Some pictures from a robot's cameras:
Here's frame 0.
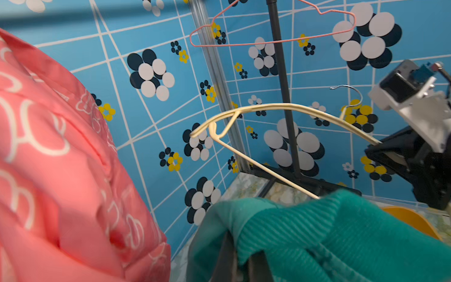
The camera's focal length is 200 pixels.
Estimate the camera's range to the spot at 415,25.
38.5cm.
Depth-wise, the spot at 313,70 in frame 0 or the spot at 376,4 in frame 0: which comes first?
The spot at 376,4 in frame 0.
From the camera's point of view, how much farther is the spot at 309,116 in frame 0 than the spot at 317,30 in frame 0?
14.2cm.
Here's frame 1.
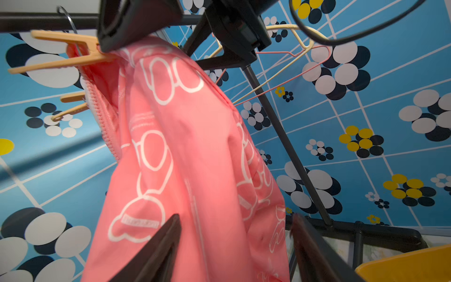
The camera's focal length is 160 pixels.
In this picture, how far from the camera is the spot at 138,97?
11.4cm.
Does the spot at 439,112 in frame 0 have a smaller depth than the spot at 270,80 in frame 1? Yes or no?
Yes.
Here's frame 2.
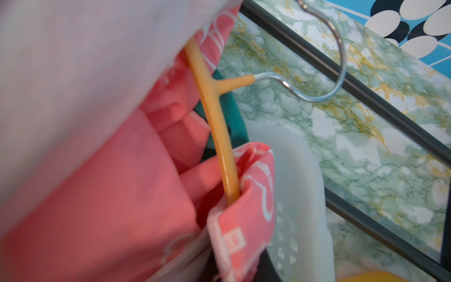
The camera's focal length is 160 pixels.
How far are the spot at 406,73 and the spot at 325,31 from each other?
19.6cm.
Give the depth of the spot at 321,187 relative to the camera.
12.1cm.
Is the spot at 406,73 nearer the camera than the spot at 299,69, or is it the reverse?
The spot at 299,69.
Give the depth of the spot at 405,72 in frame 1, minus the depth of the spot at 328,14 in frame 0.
-14.1cm.
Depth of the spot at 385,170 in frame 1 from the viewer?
42.0cm.
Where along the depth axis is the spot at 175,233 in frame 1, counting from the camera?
8.7cm.
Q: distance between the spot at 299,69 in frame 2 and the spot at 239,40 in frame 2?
10.4cm.
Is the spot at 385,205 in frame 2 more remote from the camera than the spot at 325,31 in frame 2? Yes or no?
No.
